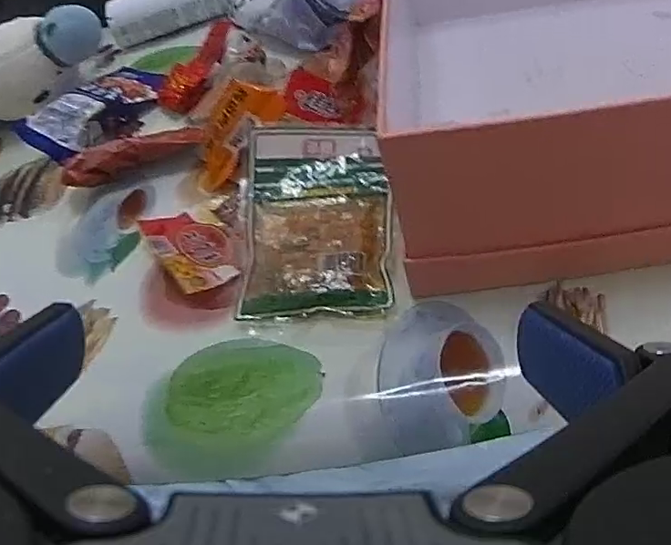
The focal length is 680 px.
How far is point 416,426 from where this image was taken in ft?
1.14

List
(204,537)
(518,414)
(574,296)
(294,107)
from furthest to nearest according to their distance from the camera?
(294,107) → (574,296) → (518,414) → (204,537)

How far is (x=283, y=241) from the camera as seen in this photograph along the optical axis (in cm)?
43.5

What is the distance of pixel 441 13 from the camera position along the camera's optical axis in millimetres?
599

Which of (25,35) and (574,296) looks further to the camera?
(25,35)

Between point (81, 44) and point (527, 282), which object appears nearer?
point (527, 282)

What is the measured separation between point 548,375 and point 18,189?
1.921 feet

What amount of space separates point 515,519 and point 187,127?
57.2cm

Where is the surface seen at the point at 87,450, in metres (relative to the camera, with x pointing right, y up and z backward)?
(-0.144, -0.110, -0.373)

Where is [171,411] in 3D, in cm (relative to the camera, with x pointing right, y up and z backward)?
(-9.3, -8.3, -38.1)

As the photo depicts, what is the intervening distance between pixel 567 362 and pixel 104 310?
39.2cm

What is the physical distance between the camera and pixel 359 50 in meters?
0.46

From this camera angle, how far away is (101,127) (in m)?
0.60

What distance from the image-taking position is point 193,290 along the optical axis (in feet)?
1.40

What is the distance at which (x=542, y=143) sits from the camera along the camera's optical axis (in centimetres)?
30.6

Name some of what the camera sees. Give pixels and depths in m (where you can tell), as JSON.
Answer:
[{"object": "white tube", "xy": [183, 7], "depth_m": 0.699}, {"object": "fruit-print tablecloth", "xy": [234, 393], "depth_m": 0.380}, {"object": "clear green-edged bag", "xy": [318, 240]}, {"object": "small red packet", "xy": [197, 253], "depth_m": 0.464}, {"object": "empty pink box", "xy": [645, 138], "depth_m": 0.298}]

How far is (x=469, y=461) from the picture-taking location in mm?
324

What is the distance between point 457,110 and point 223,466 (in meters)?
0.32
